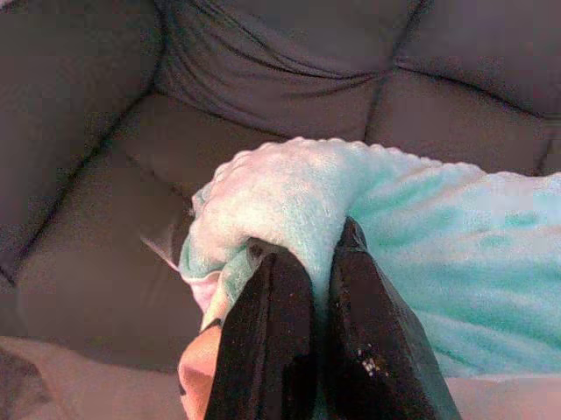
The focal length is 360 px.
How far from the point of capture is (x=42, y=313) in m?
0.423

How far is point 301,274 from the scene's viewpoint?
73 millimetres

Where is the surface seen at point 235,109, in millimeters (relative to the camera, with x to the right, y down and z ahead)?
(-105, -215, 767)

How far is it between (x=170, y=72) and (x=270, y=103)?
219 millimetres

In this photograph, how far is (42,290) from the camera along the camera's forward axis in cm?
41.3

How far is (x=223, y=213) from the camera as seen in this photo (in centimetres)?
10.1

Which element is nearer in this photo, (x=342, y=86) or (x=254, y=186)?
(x=254, y=186)

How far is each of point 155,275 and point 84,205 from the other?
0.426 feet

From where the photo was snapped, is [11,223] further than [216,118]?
No

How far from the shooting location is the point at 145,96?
72.8 centimetres

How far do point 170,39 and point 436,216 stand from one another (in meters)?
0.759

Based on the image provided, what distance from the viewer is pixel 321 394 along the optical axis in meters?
0.070

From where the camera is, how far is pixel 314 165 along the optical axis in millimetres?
99

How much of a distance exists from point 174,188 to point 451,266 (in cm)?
52.5

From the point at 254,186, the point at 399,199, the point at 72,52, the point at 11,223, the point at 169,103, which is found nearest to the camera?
the point at 254,186

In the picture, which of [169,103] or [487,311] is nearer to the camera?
[487,311]

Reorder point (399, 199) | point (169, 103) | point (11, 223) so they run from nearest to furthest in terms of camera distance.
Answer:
point (399, 199), point (11, 223), point (169, 103)

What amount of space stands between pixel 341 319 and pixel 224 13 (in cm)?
76.3

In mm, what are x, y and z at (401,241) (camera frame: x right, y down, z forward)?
(40, 11, 121)

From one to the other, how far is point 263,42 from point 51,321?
0.613 metres

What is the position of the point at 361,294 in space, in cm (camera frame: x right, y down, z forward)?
(1.5, 1.6, 6.7)

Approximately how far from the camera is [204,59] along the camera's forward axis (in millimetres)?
725

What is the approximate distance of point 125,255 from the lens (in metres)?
0.451
